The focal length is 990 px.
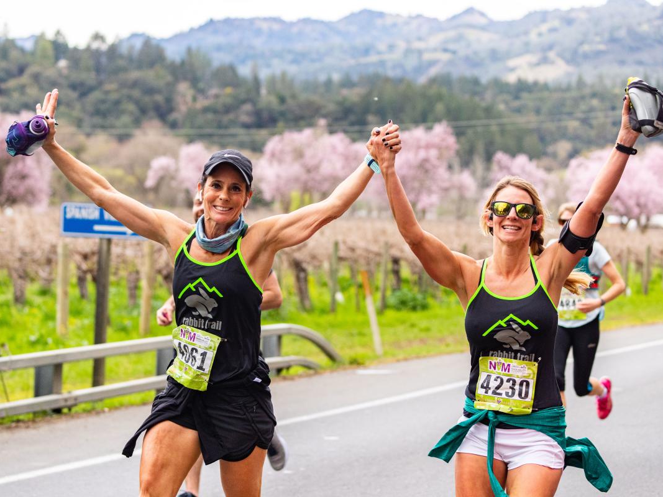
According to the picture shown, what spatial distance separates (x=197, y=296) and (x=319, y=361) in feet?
36.0

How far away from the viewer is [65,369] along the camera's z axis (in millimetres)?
14050

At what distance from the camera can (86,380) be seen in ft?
44.0

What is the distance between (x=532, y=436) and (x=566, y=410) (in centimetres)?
631

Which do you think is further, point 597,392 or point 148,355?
point 148,355

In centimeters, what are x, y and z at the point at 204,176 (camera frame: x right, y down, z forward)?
(-57, -32, 446)

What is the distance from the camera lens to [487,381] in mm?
4327

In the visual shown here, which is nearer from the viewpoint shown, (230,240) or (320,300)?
(230,240)

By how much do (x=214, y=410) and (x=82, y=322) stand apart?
47.3 ft

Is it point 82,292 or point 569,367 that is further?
point 82,292

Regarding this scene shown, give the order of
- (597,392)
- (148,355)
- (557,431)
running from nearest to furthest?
(557,431), (597,392), (148,355)

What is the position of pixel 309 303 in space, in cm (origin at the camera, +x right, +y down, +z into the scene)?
(-53, 131, 2355)

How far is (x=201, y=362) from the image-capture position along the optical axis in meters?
4.38

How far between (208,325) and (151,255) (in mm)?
12985

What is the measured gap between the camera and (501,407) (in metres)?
4.26

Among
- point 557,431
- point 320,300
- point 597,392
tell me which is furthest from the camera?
point 320,300

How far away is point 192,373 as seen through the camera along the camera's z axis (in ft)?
14.3

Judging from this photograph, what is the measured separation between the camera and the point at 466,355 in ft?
52.0

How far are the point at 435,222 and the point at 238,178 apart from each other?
1374 inches

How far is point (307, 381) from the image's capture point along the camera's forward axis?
12.6 m

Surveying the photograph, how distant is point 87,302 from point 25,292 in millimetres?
1330

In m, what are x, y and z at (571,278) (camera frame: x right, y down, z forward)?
(1.17, 0.15, 4.82)

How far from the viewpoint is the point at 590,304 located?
8357mm
